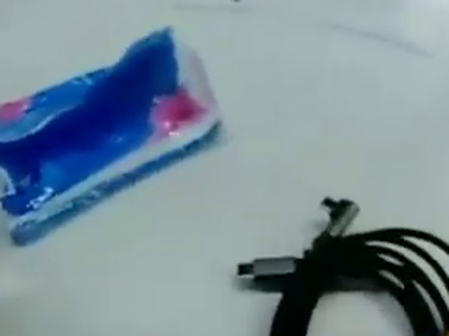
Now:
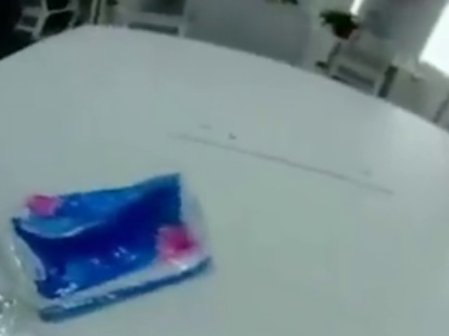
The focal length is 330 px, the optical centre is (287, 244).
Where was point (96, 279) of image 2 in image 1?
[78, 176]
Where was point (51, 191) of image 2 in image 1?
[21, 95]
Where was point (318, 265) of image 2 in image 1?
[356, 126]
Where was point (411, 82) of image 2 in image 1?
out of view
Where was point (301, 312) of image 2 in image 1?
[342, 181]
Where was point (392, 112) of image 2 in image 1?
out of view
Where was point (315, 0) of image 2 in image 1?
out of view
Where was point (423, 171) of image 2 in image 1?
out of view
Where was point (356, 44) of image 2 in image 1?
out of view
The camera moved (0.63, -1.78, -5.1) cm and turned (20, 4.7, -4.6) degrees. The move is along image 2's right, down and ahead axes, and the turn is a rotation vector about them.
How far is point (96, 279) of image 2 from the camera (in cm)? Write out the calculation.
Same point in image 1: (78, 176)
Lens distortion: too large to triangulate
Estimated depth ≈ 18.9 cm
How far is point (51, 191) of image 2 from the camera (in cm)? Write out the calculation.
Same point in image 1: (21, 95)
Lens distortion: too large to triangulate
Estimated depth ≈ 23.0 cm
